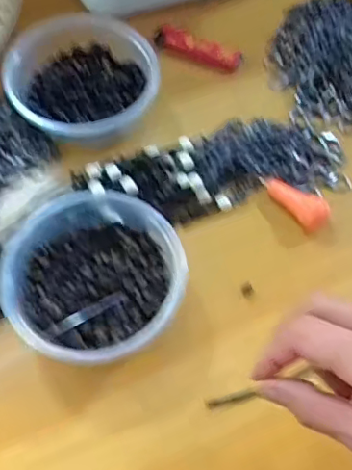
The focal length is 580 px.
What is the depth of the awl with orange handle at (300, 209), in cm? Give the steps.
Opposite edges: (269, 178), (320, 228)
Physical span ~ 5.4 cm
Span in pixels = sqrt((320 - 269)**2 + (228 - 178)**2) = 71 px
Depth = focal length * physical span / span in pixels = 580 * 5.4 / 71 = 44.1 cm
